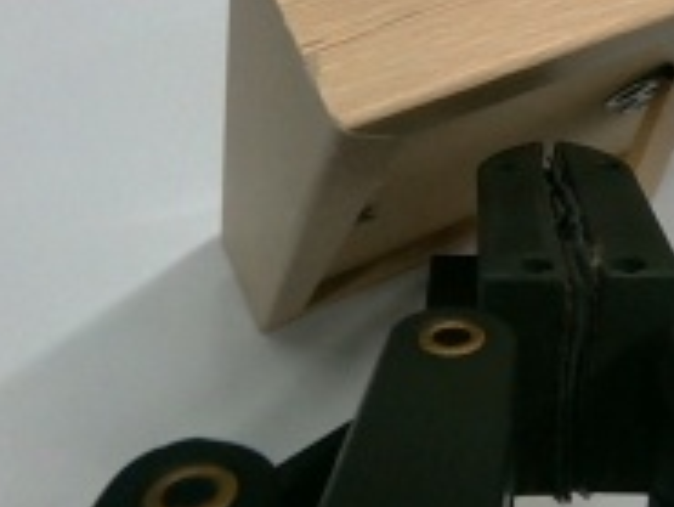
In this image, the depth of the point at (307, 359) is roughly 0.180 m.
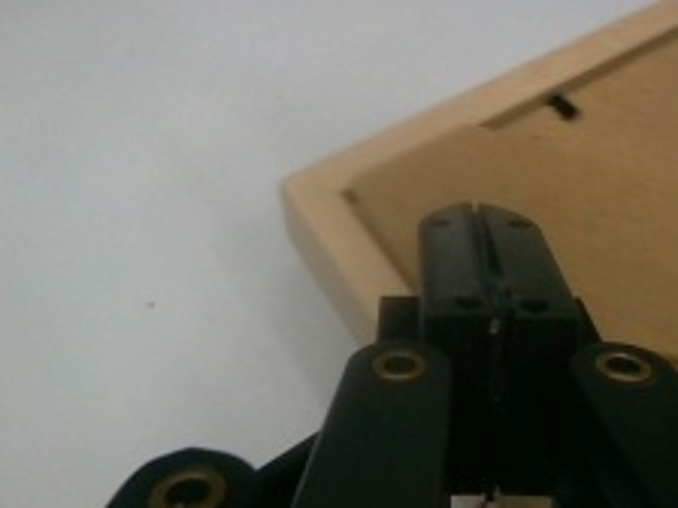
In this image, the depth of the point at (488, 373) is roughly 0.076 m.
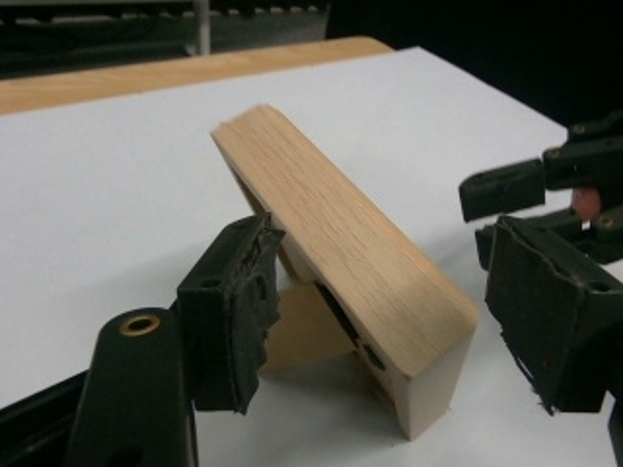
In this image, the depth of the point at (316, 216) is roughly 0.137 m.
